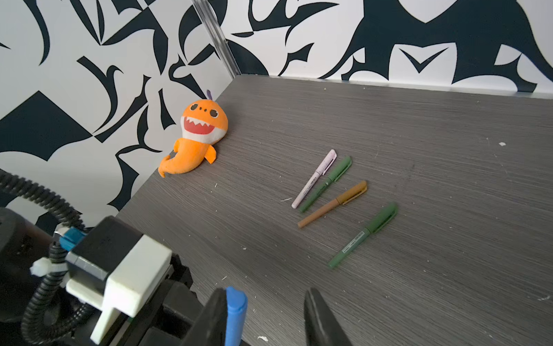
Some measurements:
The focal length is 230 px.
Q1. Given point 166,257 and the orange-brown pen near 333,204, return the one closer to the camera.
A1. Point 166,257 is closest.

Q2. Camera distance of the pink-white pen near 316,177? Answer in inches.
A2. That's 17.9 inches.

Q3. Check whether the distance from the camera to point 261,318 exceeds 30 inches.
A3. Nope

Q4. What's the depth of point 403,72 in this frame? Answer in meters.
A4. It's about 0.534 meters away.

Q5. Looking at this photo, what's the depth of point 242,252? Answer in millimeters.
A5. Approximately 429 millimeters.

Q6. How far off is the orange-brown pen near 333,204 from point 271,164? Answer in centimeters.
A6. It's about 17.5 centimeters.

